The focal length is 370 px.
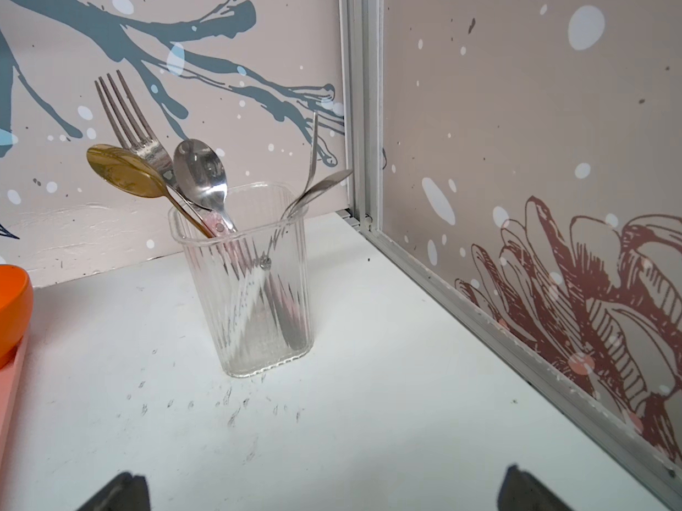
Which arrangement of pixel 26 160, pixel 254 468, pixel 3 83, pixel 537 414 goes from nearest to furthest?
pixel 254 468
pixel 537 414
pixel 3 83
pixel 26 160

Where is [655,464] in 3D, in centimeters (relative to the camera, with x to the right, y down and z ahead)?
(20.5, 12.8, 24.7)

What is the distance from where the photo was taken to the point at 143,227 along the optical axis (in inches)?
18.37

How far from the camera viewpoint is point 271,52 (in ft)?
1.558

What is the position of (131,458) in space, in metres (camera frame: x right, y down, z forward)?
(-0.133, 0.120, 0.219)

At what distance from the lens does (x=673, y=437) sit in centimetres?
25.6

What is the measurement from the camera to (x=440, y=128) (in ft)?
1.305

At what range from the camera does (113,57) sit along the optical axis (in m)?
0.402

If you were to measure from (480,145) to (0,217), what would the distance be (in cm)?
51.6

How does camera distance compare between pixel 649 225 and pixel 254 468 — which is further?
pixel 649 225

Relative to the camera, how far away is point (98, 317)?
34.2cm

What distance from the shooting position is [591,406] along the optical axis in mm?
293

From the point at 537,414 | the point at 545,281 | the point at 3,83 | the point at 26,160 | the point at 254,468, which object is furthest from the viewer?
the point at 26,160

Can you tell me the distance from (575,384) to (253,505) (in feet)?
0.892

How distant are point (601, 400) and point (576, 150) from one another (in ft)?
0.595

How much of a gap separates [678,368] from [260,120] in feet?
1.546

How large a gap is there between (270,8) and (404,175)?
24.6 centimetres

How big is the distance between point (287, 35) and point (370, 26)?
105 mm

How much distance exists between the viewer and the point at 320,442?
0.745 ft

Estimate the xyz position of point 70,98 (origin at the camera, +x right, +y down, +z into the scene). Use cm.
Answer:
(-29.6, -15.9, 39.7)

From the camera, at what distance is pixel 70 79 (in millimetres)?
391

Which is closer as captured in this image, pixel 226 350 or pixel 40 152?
pixel 226 350

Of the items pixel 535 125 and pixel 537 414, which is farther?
pixel 535 125
